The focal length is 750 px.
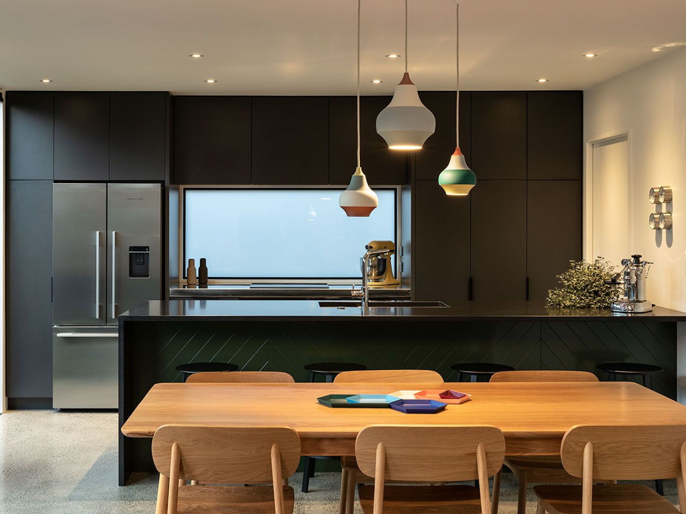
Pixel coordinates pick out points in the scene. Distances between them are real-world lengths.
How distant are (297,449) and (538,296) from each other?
13.1 ft

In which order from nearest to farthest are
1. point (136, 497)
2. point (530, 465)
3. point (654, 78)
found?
point (530, 465) < point (136, 497) < point (654, 78)

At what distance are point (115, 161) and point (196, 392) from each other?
3411 millimetres

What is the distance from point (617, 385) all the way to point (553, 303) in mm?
1382

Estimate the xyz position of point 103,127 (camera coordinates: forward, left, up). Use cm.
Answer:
(593, 190, 103)

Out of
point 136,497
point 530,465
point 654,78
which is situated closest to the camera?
point 530,465

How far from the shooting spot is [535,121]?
19.6ft

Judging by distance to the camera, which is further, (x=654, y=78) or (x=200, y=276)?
(x=200, y=276)

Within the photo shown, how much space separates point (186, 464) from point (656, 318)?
2876 mm

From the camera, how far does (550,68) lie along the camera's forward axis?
5107 millimetres

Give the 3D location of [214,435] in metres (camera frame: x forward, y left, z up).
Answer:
(2.37, 0.41, -0.57)

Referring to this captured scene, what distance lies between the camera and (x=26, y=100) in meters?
5.90

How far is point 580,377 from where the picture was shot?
347 cm

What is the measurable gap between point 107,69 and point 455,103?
2625 mm

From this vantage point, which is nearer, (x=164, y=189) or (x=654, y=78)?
(x=654, y=78)

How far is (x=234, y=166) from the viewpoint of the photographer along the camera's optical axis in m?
6.12

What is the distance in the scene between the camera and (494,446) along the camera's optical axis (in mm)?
2383

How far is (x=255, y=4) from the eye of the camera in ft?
11.9

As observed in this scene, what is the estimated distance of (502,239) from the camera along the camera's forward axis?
5.97 m

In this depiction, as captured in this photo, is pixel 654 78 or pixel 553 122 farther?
pixel 553 122

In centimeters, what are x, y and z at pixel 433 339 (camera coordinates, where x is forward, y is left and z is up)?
(432, -52, -48)

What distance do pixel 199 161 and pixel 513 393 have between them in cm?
382

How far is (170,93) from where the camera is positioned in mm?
5968
